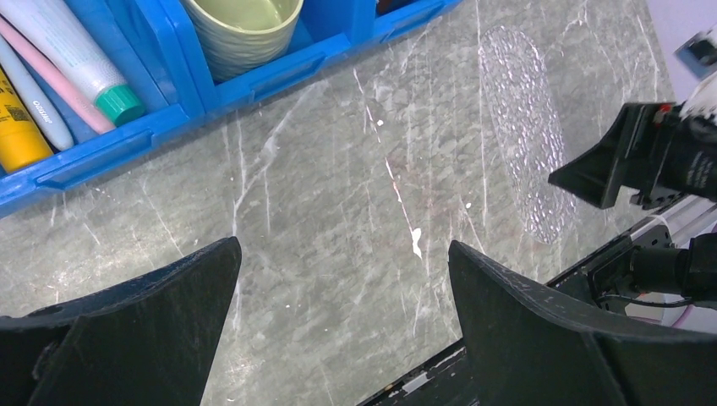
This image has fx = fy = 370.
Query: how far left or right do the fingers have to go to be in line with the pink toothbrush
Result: 8.1 in left.
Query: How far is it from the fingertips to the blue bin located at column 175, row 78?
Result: 6.8 in.
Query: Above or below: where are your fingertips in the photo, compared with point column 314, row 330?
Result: Above.
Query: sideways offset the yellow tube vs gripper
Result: 8.6 in left.
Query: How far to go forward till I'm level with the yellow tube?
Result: 4.0 in.
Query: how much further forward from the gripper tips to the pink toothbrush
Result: 5.8 in.
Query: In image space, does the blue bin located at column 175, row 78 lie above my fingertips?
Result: Yes.
